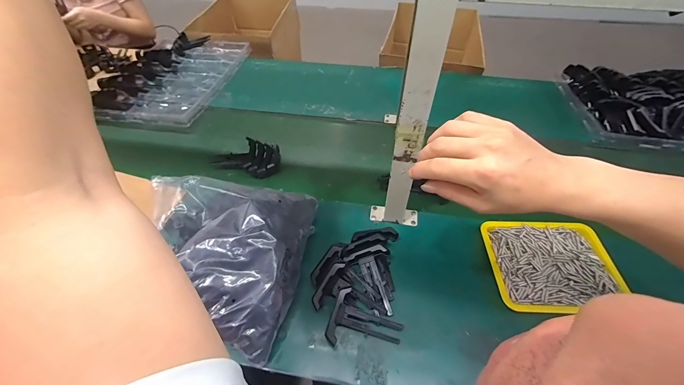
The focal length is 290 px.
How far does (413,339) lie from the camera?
0.470 m

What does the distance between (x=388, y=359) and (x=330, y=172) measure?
0.419 meters

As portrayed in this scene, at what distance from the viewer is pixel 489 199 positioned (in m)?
0.271

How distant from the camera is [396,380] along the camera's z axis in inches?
17.13

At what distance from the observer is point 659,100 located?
0.791m

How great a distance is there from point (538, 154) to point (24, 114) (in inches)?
13.64

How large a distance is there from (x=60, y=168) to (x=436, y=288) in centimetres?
53.4

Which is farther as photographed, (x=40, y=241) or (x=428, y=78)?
(x=428, y=78)

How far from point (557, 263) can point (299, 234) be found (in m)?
0.475

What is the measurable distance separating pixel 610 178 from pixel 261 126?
0.784 m

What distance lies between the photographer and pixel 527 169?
25.5cm

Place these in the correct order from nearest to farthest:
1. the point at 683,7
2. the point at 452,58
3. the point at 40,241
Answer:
the point at 40,241, the point at 683,7, the point at 452,58

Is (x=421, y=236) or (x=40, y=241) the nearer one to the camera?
(x=40, y=241)

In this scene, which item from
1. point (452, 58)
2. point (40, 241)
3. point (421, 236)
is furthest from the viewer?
point (452, 58)

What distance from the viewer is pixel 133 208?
0.168m

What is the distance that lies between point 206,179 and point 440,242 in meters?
0.481

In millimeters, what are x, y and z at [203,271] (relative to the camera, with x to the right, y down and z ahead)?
(-213, 122, 441)

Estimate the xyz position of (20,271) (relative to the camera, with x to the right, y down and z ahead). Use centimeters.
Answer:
(-12.9, 3.2, 11.5)

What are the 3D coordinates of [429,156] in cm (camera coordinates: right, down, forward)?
(9.0, -3.7, 29.5)

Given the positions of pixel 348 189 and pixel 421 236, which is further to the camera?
pixel 348 189

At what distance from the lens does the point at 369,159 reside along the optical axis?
0.722 metres

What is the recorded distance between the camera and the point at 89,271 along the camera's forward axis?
0.410 ft

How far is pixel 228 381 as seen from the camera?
14.7cm
